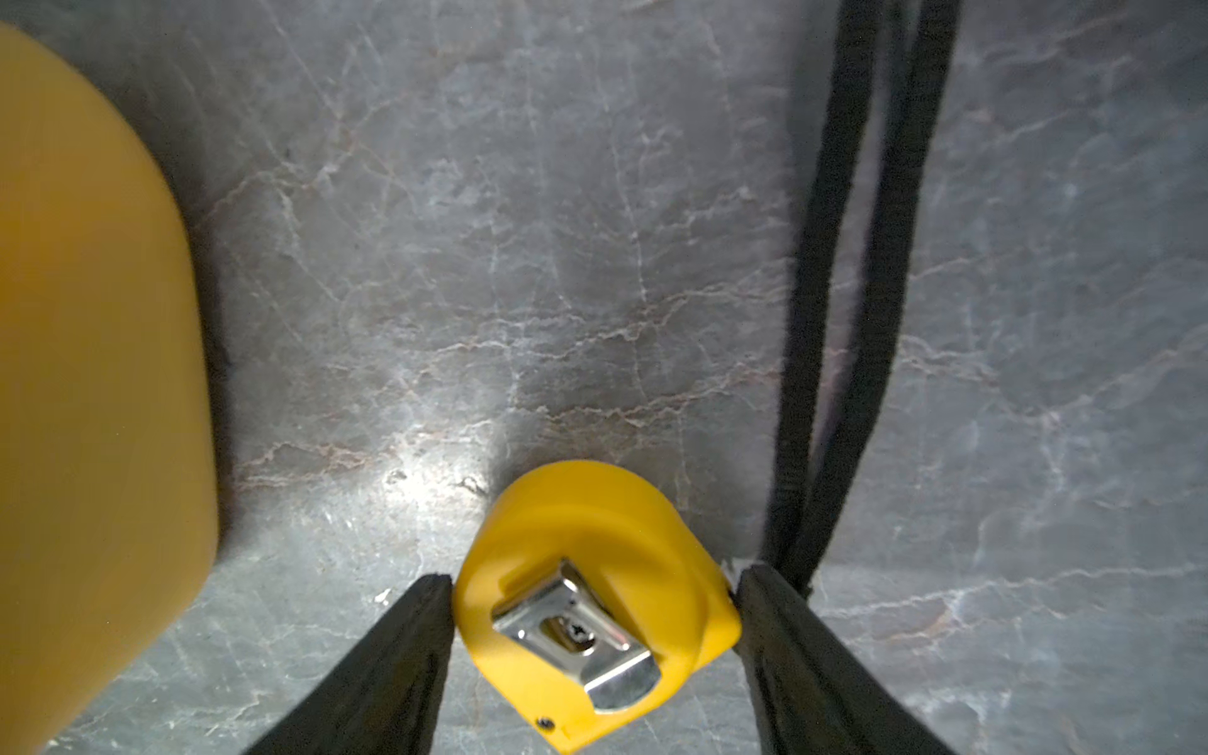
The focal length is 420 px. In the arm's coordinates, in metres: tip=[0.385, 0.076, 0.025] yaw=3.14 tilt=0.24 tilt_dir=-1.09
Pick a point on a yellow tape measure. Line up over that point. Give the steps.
Yellow tape measure: at (587, 607)
Spot straight below the gripper: (597, 606)
Offset right in the image ≈ 0.000 m
Offset up in the image ≈ 0.011 m
Image right, in the arm's axes = (cos(yaw), sin(yaw)) = (cos(3.14), sin(3.14)) = (-1.000, 0.002)
Image up, in the arm's axes = (-sin(yaw), cos(yaw)) = (-0.002, -1.000)
Move = offset right · image right + offset up · image up = 0.000 · (-1.000, 0.002) + 0.011 · (-0.002, -1.000) = (0.000, -0.011) m
Target = tip + move = (0.385, 0.076) + (0.000, -0.011) = (0.385, 0.065) m
Length of the move = √(0.000² + (-0.011)²) = 0.011 m
Lined up already (within 0.02 m)? 0.011 < 0.02, so yes
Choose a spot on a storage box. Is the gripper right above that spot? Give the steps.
Storage box: at (97, 326)
Spot straight below the gripper: (597, 606)
Offset right in the image ≈ -0.091 m
Offset up in the image ≈ 0.059 m
Image right, in the arm's axes = (cos(yaw), sin(yaw)) = (cos(3.14), sin(3.14)) = (-1.000, 0.002)
Image up, in the arm's axes = (-sin(yaw), cos(yaw)) = (-0.002, -1.000)
Move = offset right · image right + offset up · image up = -0.091 · (-1.000, 0.002) + 0.059 · (-0.002, -1.000) = (0.091, -0.059) m
Target = tip + move = (0.385, 0.076) + (0.091, -0.059) = (0.476, 0.017) m
Length of the move = √(0.091² + (-0.059)²) = 0.108 m
Lined up (within 0.02 m)? 0.108 ≥ 0.02, so no
